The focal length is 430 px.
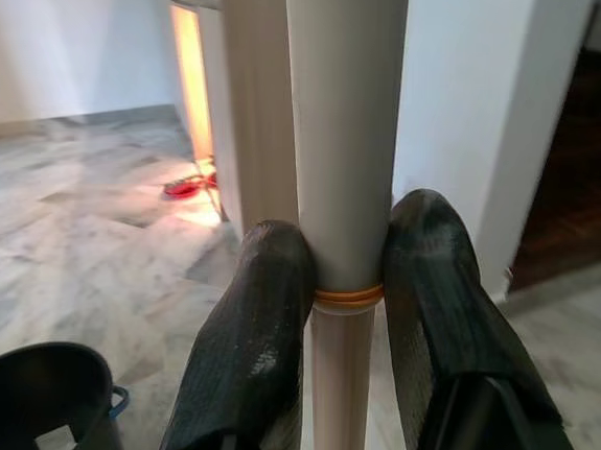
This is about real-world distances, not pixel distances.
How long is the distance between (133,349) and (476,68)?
42.17 inches

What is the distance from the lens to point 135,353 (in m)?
1.117

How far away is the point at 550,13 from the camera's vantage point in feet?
2.627

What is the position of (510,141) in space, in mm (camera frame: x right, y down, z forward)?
(452, -180, 897)

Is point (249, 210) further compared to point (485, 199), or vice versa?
point (249, 210)

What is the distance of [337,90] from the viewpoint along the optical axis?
0.245 ft

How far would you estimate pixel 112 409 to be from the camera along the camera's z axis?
0.727 m

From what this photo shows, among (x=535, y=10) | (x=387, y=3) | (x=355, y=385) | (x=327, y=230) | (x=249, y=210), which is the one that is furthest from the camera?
(x=249, y=210)

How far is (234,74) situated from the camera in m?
1.042

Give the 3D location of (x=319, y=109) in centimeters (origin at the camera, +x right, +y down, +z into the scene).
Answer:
(0.3, -2.1, 7.8)

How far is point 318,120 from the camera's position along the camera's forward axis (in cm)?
7.9

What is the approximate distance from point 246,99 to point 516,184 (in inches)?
27.03

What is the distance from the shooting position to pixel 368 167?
8.3 centimetres

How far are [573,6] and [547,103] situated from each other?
186 millimetres

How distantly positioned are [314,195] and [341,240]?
0.011 m

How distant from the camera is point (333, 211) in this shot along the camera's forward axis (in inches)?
3.45

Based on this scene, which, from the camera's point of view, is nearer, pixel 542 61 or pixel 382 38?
pixel 382 38
